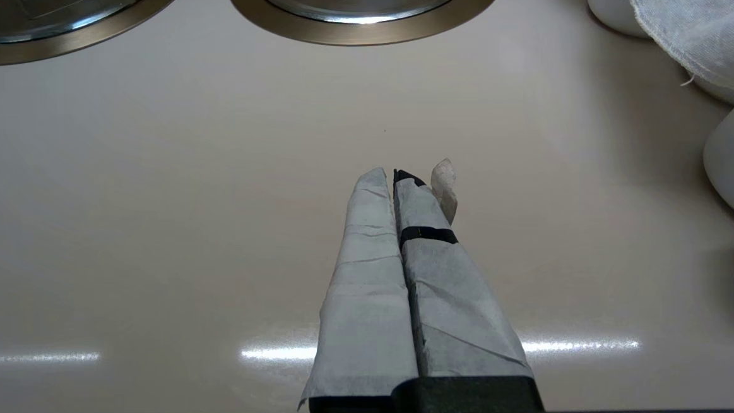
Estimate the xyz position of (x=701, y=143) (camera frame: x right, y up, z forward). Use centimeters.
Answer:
(24.3, 4.6, 29.6)

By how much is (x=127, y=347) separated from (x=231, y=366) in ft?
0.20

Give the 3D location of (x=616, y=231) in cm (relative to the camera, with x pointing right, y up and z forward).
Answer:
(15.6, -1.5, 25.6)

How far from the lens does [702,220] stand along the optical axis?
259 mm

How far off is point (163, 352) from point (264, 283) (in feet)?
0.21

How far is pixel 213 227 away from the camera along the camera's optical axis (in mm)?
265

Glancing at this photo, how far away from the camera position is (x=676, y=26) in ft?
0.79

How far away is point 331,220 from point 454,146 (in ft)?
0.35

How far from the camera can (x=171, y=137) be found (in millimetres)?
316

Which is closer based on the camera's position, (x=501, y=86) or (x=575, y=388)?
(x=575, y=388)

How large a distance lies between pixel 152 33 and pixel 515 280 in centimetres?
40.6

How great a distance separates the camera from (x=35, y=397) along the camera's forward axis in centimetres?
20.8

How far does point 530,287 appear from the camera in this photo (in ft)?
0.78

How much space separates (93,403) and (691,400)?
0.30 meters

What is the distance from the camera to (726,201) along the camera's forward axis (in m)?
0.26

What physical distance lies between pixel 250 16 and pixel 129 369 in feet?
1.12

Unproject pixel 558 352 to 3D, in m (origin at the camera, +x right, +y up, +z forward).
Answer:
(0.101, -0.076, 0.215)

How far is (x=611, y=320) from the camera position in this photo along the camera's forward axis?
0.22 meters

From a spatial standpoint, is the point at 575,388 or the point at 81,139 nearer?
the point at 575,388

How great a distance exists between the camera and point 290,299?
23.5 cm

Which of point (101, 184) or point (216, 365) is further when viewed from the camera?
point (101, 184)
